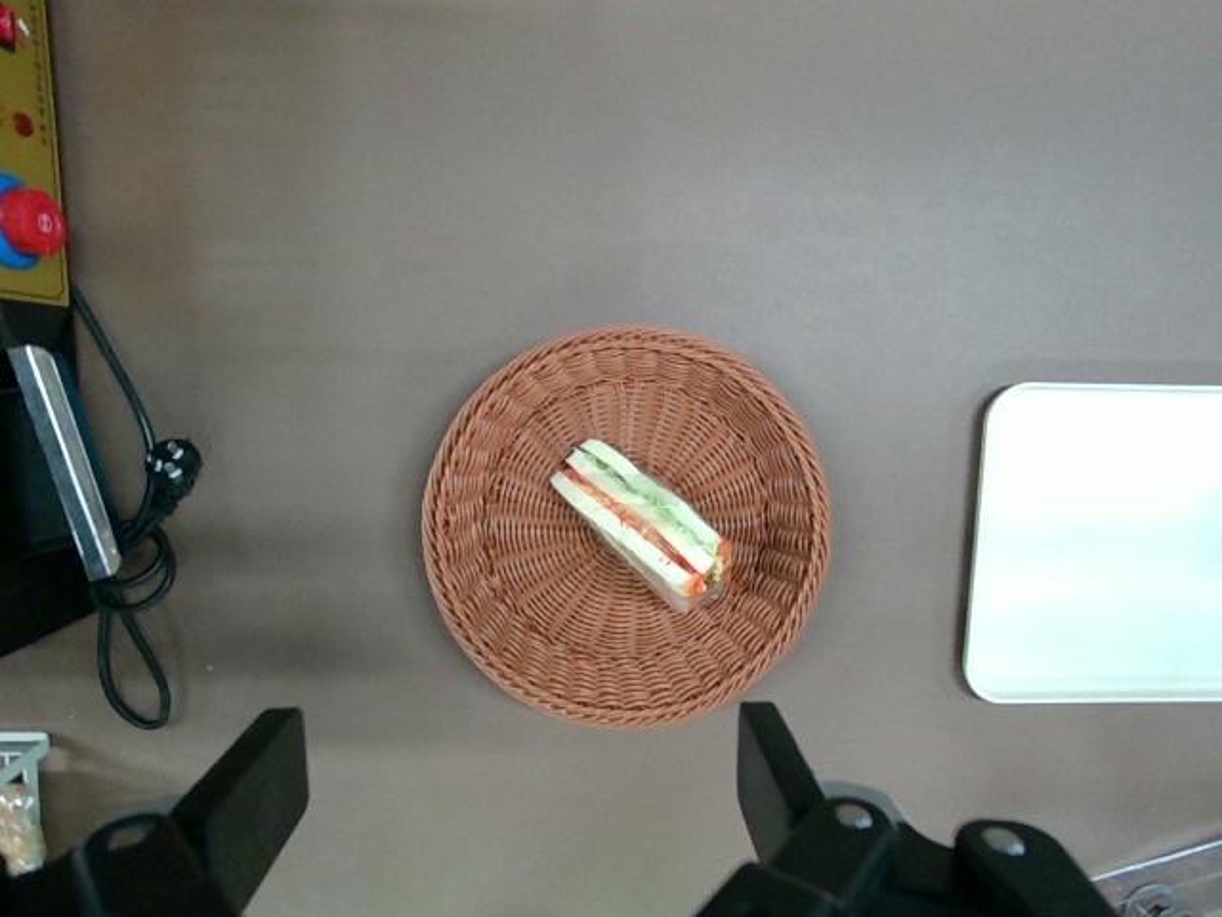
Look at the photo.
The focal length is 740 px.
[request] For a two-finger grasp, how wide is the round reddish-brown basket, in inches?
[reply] 11.5 inches, roughly.
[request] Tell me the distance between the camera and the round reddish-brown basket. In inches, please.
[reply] Somewhere near 22.8 inches.
